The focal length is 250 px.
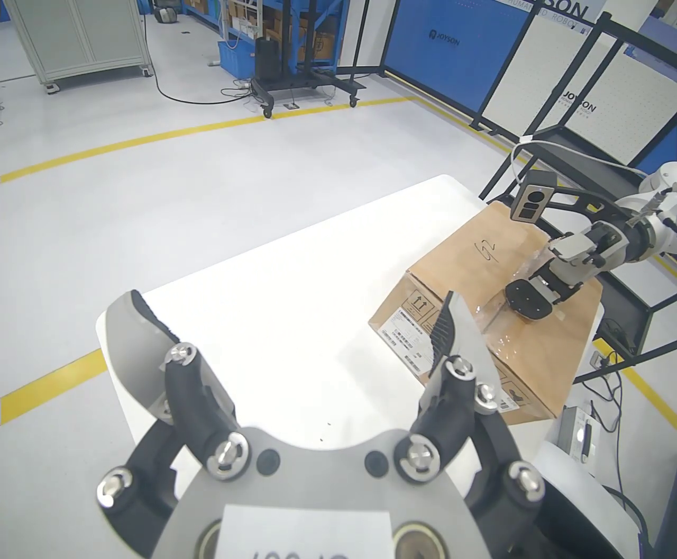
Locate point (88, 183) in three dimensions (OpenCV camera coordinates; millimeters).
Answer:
(-1362, -581, 1381)

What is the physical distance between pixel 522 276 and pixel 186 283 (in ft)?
1.81

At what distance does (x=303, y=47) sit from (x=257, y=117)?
1162mm

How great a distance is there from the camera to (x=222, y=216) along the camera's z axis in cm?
140.4

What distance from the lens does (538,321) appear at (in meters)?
0.33

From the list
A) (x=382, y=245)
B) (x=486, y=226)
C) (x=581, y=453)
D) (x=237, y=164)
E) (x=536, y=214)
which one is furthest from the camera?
(x=237, y=164)

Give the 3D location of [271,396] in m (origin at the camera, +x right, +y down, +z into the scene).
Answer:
(-0.077, 0.168, 0.374)

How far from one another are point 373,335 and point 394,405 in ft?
0.39

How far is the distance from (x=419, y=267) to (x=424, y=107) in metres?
3.44

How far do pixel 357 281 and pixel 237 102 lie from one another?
246.5 cm

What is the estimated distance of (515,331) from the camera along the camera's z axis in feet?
1.03

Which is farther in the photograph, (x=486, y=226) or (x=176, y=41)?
(x=176, y=41)

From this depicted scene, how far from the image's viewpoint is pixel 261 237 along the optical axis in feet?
4.46

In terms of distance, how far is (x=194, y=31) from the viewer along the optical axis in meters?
3.33

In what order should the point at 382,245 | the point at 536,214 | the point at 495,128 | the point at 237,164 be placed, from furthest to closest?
the point at 495,128 → the point at 237,164 → the point at 382,245 → the point at 536,214

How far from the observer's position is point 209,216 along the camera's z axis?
1.39m

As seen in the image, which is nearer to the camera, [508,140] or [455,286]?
[455,286]

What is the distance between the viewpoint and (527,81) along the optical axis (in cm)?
212.4

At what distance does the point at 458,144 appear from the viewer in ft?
7.98

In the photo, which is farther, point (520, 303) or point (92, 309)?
point (92, 309)

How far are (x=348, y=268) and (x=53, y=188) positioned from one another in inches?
72.91

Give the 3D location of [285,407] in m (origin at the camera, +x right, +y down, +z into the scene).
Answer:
(-0.055, 0.182, 0.369)

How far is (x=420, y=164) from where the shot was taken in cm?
208.8
